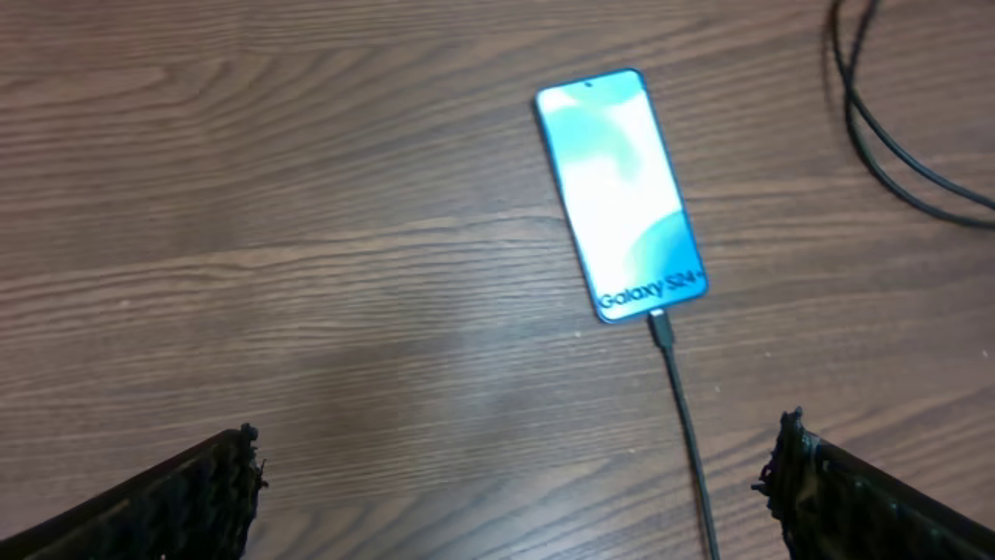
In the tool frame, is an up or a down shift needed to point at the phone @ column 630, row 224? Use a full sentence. In the end effector's frame, pointing straight at the phone @ column 630, row 224 requires the gripper to move down.
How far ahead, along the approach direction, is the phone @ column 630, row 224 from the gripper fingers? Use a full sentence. Along where the gripper points, the separation between its tips and the phone @ column 630, row 224 is 235 millimeters.
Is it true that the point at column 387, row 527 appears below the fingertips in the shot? Yes.
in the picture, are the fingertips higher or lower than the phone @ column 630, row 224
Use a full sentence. In the picture, the fingertips appear lower than the phone @ column 630, row 224.
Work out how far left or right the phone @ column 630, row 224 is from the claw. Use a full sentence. The left/right displacement of the phone @ column 630, row 224 relative to the tool tip is 84 millimeters to the right.
